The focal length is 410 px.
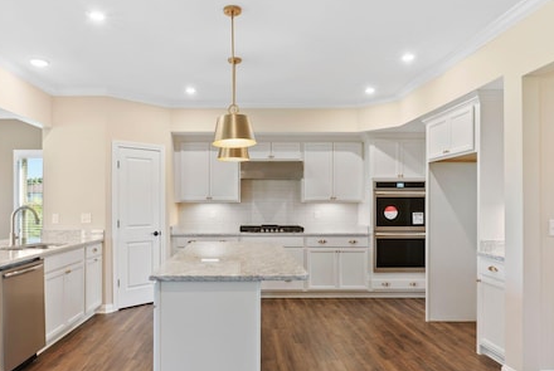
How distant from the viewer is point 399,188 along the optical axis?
18.9ft

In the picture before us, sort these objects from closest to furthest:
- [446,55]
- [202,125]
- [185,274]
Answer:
1. [185,274]
2. [446,55]
3. [202,125]

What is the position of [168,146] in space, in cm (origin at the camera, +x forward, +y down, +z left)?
(543, -52, 148)

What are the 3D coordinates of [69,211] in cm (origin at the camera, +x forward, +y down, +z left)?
(461, 31, 244)

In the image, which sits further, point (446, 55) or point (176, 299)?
point (446, 55)

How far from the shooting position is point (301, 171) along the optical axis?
19.0 ft

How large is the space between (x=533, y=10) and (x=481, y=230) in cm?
179

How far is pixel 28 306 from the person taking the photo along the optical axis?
118 inches

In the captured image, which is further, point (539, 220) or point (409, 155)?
point (409, 155)

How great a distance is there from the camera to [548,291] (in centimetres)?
306

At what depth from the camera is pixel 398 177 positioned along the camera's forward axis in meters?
5.78

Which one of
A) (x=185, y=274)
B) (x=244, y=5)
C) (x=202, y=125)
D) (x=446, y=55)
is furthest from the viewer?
(x=202, y=125)

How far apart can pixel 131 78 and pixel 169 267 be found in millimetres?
2697

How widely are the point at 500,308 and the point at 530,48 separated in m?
2.00

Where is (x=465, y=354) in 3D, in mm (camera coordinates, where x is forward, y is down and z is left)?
(3650, 1477, -1631)

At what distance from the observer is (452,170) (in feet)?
15.4

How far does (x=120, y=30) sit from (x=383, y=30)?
2075 mm

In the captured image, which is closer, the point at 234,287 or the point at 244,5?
the point at 234,287

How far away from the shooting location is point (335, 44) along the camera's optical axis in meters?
3.61

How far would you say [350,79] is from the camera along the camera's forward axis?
184 inches

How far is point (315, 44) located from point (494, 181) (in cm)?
198

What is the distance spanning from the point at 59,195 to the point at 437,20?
13.9 ft

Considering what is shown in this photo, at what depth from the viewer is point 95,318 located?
4.38m
